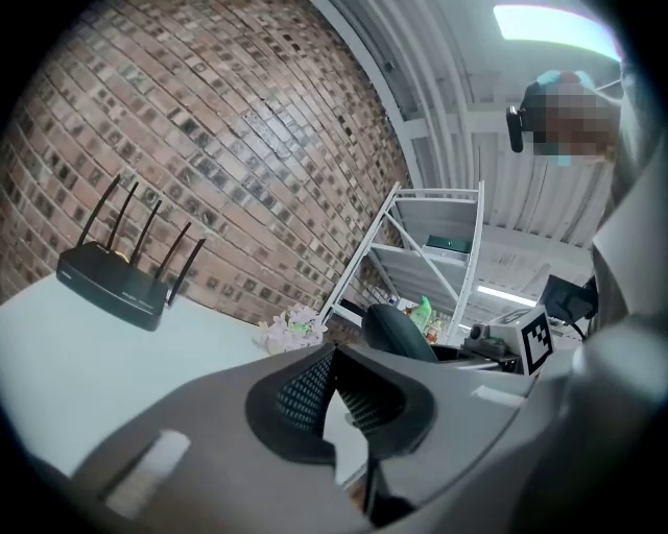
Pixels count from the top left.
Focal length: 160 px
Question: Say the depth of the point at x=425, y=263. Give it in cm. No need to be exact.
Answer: 74

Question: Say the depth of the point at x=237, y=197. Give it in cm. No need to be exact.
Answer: 46

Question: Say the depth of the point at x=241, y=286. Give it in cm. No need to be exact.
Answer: 54

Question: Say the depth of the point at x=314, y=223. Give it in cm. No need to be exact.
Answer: 71

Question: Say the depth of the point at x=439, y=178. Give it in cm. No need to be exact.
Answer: 134

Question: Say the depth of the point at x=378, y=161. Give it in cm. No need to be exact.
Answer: 93

